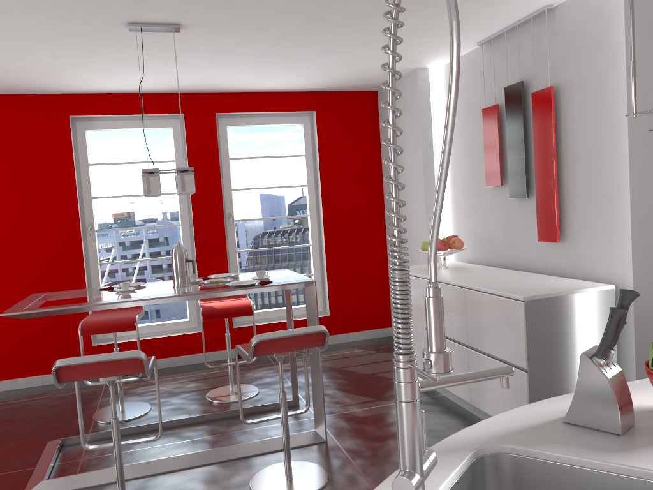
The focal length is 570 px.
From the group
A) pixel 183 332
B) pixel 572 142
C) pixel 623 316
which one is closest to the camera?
pixel 623 316

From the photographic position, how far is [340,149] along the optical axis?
5.83 metres

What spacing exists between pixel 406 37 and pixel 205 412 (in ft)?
10.1

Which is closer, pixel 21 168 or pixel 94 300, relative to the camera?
pixel 94 300

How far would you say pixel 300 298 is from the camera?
591cm

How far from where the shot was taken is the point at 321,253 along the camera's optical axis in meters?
5.96

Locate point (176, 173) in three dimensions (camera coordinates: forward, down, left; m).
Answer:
(3.38, -0.42, 0.89)

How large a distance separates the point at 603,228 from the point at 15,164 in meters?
4.71

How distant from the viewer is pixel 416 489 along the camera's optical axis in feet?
3.01

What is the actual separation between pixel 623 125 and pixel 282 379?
7.67ft

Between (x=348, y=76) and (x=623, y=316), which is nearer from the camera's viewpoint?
(x=623, y=316)

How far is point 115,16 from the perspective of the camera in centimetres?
323

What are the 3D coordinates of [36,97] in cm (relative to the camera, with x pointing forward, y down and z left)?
(500, -130, 257)

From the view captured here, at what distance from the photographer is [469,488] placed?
123cm

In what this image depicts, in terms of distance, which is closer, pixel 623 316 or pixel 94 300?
pixel 623 316

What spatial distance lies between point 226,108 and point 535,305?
3.59 m

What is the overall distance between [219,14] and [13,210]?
291 cm

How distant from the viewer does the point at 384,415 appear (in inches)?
151

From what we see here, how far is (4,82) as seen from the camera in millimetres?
4534

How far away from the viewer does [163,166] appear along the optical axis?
17.9 ft

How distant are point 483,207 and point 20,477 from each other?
369 centimetres

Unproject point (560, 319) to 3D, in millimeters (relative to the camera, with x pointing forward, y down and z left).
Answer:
(3123, 414, -1291)

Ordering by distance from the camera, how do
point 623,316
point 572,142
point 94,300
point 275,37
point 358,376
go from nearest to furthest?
point 623,316 → point 94,300 → point 572,142 → point 275,37 → point 358,376
